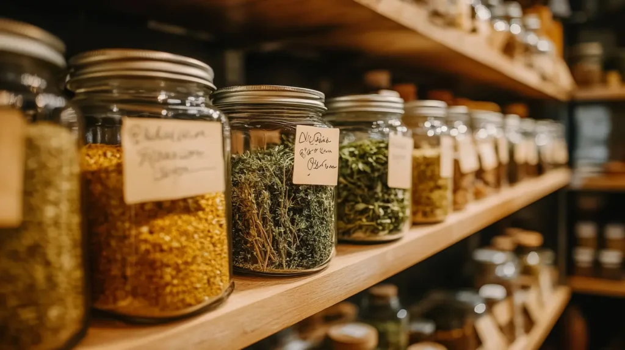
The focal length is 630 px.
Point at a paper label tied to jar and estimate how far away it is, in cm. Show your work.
Pixel: (171, 158)
Opposite edges: (124, 161), (223, 156)
Apparent size = √((223 − 124)² + (161 − 156)²) = 99 px
True size ≈ 6.2 cm
Depth = focal length × true size ÷ apparent size = 630 × 6.2 ÷ 99 = 39.5 cm
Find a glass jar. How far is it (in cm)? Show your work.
Pixel: (150, 182)
Opposite edges: (138, 50), (168, 320)
Apparent size = √((168 − 138)² + (320 − 50)²) = 272 px
True size ≈ 17.2 cm
Depth = focal length × true size ÷ apparent size = 630 × 17.2 ÷ 272 = 39.8 cm
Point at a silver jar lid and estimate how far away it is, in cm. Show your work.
Pixel: (137, 66)
Opposite edges: (70, 63), (211, 69)
Apparent size = √((211 − 70)² + (69 − 63)²) = 141 px
True size ≈ 9.0 cm
Depth = focal length × true size ÷ apparent size = 630 × 9.0 ÷ 141 = 40.2 cm
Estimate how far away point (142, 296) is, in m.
0.39
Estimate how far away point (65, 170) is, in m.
0.35
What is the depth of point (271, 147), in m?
0.51
